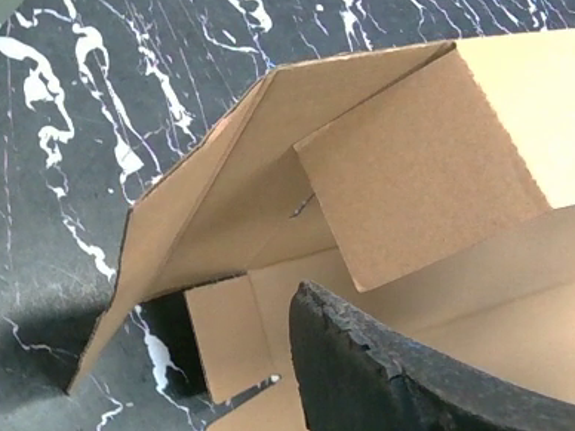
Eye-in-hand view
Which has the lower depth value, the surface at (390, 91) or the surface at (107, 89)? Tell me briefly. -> I'd say the surface at (390, 91).
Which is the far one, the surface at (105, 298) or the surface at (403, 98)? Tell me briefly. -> It would be the surface at (105, 298).
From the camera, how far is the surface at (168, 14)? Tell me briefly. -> The depth is 0.396m.
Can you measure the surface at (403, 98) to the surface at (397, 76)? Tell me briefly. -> They're about 0.007m apart.
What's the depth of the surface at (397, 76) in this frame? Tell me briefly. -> Estimated at 0.207m.
